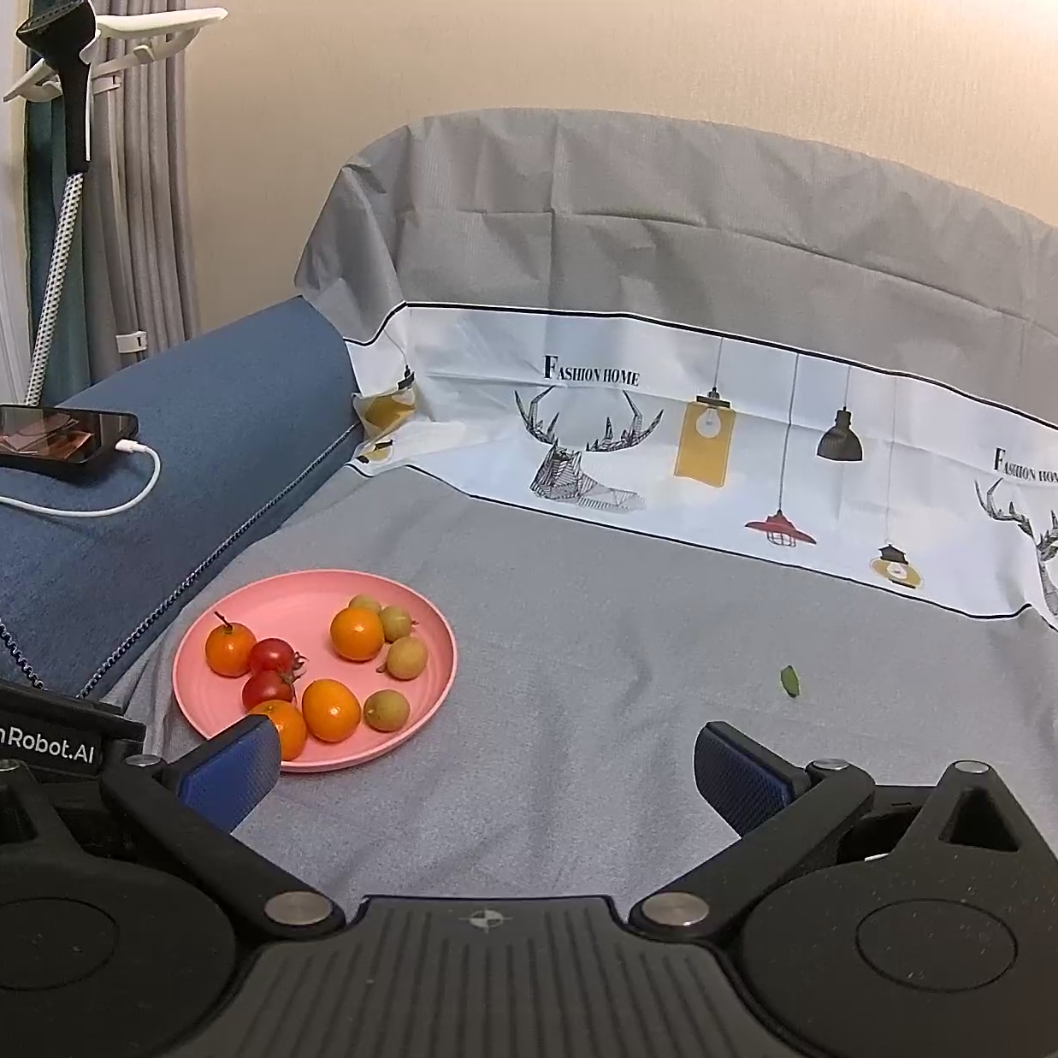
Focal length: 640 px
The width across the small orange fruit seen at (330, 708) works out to 4.0 centimeters.
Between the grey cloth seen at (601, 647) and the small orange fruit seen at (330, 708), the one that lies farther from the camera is the grey cloth.
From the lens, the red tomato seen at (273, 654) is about 41.4 centimeters away.
